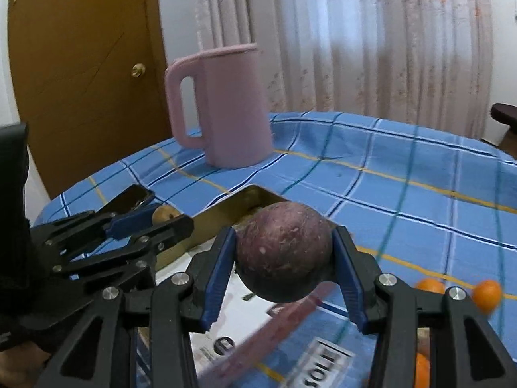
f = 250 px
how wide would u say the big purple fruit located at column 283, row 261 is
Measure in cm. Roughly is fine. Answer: Approximately 4 cm.
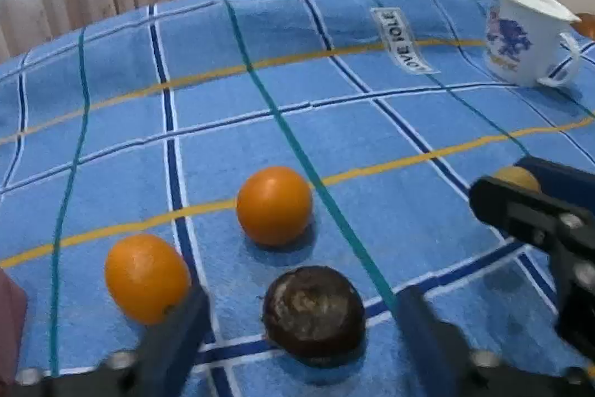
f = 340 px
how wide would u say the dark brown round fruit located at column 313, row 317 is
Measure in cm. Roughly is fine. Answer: Approximately 4 cm.
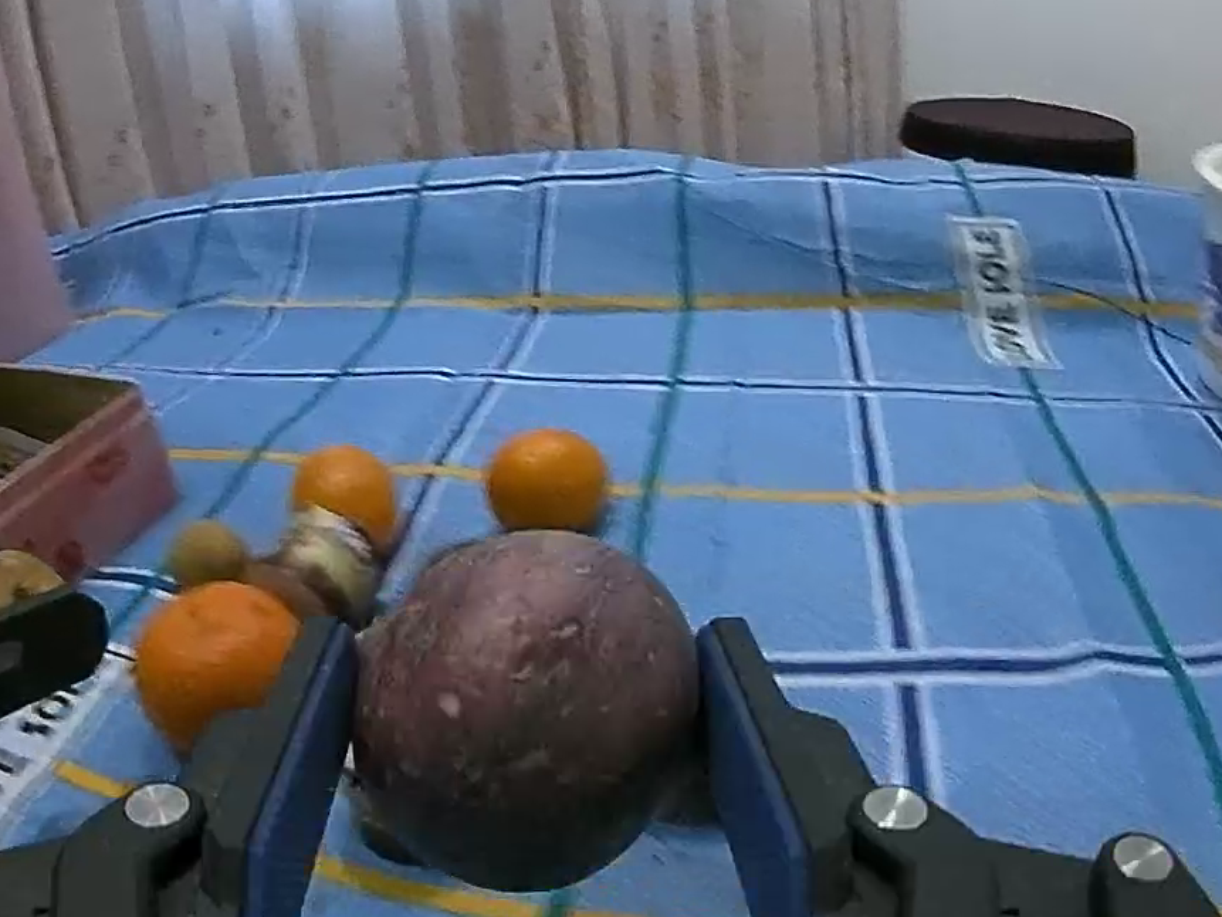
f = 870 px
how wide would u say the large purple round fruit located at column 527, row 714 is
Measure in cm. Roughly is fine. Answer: Approximately 4 cm.
